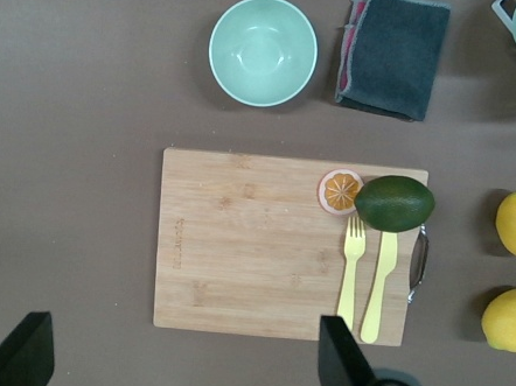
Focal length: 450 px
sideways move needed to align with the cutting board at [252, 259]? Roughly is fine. 2 in to the right, roughly.
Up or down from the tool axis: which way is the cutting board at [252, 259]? The gripper should go down.
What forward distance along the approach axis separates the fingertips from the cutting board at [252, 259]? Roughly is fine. 16 in forward.
